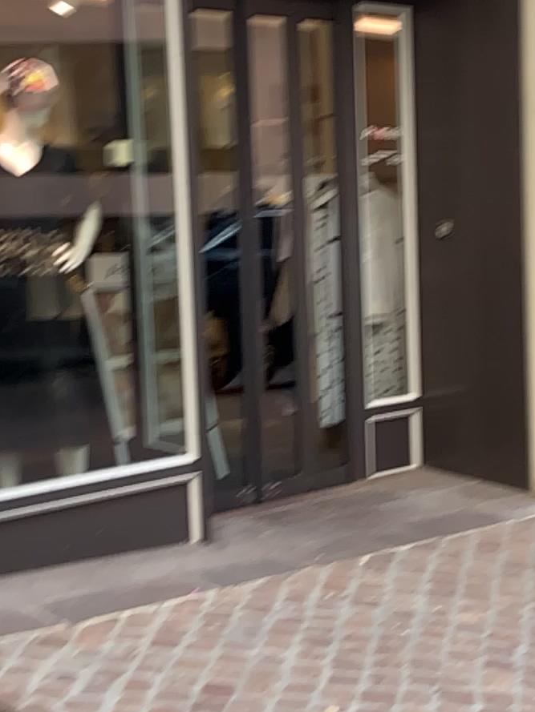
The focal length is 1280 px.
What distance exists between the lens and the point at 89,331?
190 inches

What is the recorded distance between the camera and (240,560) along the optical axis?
4.45m

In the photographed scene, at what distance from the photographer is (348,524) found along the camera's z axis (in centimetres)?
498

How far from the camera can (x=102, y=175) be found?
4.96 metres

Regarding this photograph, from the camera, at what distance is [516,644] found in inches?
146

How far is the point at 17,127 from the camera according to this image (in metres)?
4.71

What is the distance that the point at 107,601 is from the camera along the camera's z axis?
4.00m

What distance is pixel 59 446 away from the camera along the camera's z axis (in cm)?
473
